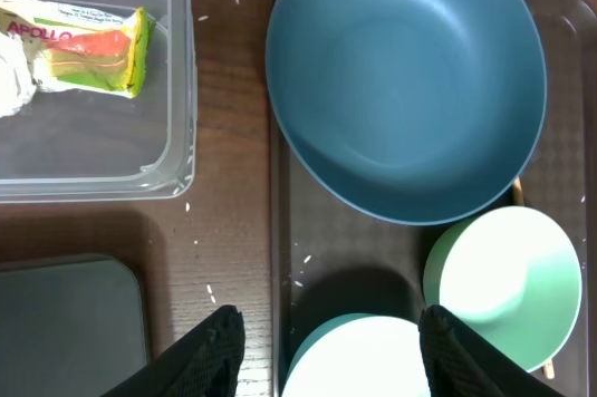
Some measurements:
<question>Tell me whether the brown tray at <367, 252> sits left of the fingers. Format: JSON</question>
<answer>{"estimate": false}</answer>
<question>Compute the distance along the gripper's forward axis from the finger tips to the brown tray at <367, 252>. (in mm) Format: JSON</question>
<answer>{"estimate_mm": 159}</answer>
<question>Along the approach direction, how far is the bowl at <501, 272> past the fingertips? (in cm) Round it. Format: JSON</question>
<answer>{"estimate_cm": 17}</answer>
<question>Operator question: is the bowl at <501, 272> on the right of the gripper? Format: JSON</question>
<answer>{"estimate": true}</answer>
